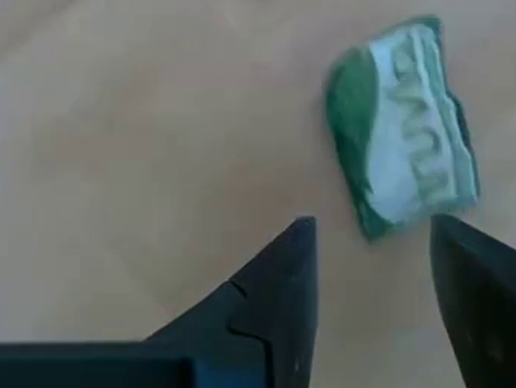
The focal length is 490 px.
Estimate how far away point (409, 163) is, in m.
0.11
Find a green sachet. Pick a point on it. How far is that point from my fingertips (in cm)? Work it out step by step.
Where the fingertips would meet: pixel (370, 230), depth ≈ 11.0 cm
Green sachet: pixel (397, 123), depth ≈ 11.2 cm
Ahead = object depth - fingertip depth = 11.2 - 11.0 = 0.2 cm
Right of the fingertips ≈ 0.6 cm
Down from the fingertips ≈ -2.4 cm
Straight-line distance = √(ahead² + right² + down²) = √(0.2² + 0.6² + (-2.4)²) = 2.5 cm
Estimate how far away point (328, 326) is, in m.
0.11
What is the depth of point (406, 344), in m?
0.12
